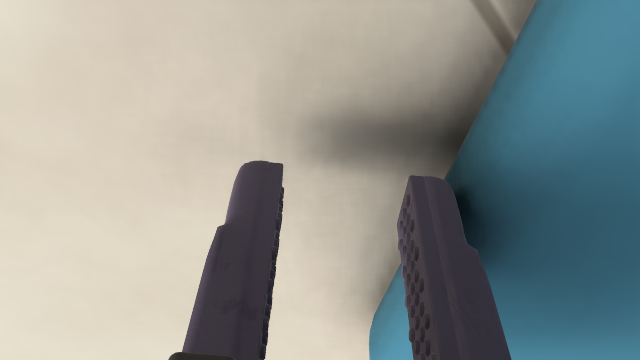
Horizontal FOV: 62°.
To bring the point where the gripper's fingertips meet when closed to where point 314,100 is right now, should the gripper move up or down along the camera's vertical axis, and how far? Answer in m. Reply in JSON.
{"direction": "up", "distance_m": 0.024}

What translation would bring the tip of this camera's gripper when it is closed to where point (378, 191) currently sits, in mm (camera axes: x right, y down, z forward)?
(11, 0, 24)

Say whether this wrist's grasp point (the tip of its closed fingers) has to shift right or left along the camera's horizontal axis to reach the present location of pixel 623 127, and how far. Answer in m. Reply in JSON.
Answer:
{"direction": "right", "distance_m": 0.050}

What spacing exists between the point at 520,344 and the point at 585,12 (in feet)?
0.29

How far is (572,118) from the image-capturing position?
0.10 meters

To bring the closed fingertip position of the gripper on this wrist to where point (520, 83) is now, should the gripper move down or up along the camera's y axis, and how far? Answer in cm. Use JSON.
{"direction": "up", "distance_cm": 2.3}

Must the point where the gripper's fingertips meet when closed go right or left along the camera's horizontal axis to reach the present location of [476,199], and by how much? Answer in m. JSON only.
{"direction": "right", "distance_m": 0.030}

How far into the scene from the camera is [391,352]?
155 millimetres

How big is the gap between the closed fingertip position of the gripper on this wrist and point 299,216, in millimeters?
34

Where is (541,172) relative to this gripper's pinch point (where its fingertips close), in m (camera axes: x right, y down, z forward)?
(0.039, -0.005, -0.024)

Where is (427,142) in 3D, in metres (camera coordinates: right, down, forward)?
(0.029, -0.010, 0.143)

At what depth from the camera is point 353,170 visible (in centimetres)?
14.9

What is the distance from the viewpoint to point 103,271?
0.591ft

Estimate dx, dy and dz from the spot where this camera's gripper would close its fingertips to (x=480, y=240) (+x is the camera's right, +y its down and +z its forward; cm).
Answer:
(3.1, 1.0, -0.9)

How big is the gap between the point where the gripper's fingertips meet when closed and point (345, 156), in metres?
0.02

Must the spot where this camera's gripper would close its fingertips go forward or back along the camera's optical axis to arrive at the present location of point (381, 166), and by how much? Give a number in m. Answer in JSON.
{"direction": "forward", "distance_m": 0.018}

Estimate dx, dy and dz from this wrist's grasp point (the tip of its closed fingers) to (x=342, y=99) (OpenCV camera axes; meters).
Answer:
(0.000, -0.024, 0.005)

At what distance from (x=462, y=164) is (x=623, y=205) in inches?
1.36

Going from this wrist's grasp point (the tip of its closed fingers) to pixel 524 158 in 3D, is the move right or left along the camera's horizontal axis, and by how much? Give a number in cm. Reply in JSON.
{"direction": "right", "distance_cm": 3.6}

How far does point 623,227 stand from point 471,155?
0.04m
